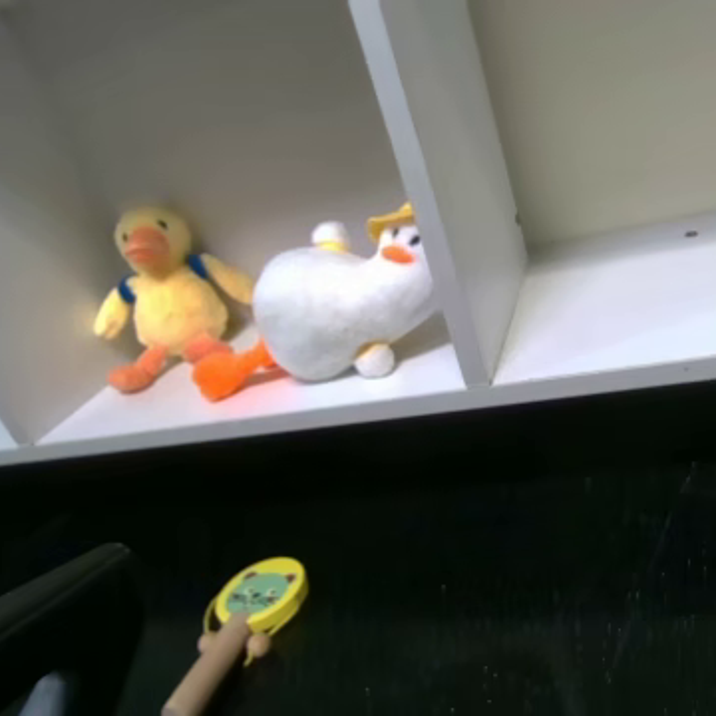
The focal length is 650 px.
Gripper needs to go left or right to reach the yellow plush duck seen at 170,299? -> left
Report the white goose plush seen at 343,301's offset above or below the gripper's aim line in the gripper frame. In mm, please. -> 63 down
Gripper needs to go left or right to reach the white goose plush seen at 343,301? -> left
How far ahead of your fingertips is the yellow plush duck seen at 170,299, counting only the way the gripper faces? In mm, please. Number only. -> 349
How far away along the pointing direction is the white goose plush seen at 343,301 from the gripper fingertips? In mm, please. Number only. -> 250
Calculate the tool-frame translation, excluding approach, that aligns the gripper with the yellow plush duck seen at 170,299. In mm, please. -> 206 to the left, 104 down
